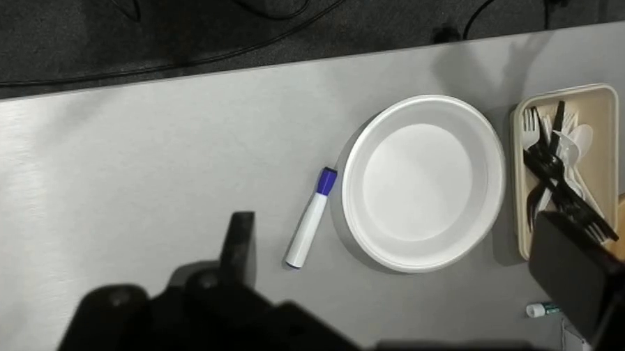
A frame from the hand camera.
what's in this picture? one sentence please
a light grey table seen from a gripper's camera, with a marker, a round white plate or bowl and a tray of plastic cutlery on it, and cables on the dark floor beyond.
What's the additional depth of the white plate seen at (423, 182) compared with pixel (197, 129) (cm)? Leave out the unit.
9.3
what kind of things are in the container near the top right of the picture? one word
cutlery
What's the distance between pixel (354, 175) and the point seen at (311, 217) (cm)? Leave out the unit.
7.4
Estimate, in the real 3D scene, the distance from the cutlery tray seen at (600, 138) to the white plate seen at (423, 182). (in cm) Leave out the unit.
24.9
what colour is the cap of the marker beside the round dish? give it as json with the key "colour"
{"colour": "blue"}
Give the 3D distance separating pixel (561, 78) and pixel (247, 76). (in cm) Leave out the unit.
42.2
